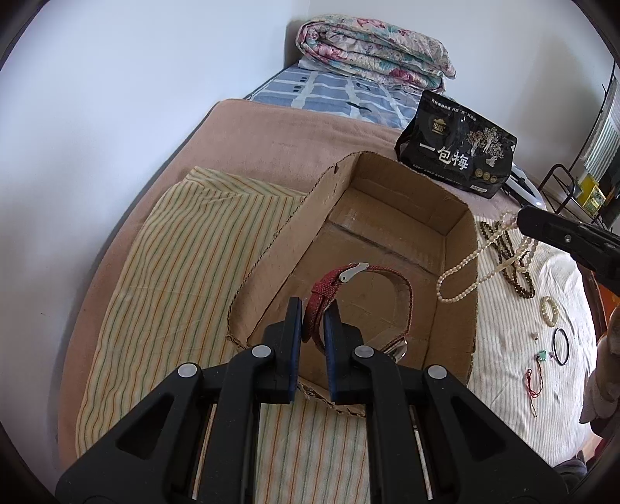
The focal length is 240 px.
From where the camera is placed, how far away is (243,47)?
0.439 m

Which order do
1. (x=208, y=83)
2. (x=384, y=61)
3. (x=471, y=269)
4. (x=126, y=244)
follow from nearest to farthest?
(x=471, y=269)
(x=126, y=244)
(x=208, y=83)
(x=384, y=61)

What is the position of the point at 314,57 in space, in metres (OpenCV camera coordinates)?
(0.017, -0.806, 0.799)

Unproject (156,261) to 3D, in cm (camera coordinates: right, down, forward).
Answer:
(-15.8, 1.8, 20.8)

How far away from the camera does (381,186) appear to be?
29.7 centimetres

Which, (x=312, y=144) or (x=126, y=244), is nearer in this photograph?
(x=126, y=244)

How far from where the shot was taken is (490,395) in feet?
0.543

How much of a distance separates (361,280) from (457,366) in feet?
0.411

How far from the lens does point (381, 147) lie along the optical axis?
426 millimetres

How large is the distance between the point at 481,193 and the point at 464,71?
1387 mm

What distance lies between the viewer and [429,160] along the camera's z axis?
0.364 m

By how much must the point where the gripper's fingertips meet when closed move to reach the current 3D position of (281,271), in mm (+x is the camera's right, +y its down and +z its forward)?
(-25, -12, 72)

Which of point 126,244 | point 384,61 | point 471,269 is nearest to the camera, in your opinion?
point 471,269

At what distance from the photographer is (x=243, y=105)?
43.8cm

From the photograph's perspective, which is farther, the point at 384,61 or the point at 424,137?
the point at 384,61

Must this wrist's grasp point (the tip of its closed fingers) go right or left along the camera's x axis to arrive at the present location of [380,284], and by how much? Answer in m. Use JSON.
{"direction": "right", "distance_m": 0.070}

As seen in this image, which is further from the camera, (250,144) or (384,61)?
(384,61)

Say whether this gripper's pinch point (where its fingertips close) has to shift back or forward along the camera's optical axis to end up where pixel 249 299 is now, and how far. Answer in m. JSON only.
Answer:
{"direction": "forward", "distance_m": 0.029}

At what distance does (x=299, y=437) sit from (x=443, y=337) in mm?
152

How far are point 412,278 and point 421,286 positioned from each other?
13 mm

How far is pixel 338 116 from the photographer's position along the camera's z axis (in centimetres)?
47.8

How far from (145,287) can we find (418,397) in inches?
9.41

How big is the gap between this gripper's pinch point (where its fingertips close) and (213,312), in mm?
108

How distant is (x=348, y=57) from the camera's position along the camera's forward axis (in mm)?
788

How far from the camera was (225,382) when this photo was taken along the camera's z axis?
0.202 ft

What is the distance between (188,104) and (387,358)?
18.12 inches

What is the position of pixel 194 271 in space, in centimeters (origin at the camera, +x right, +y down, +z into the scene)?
(-11.2, 2.6, 21.1)
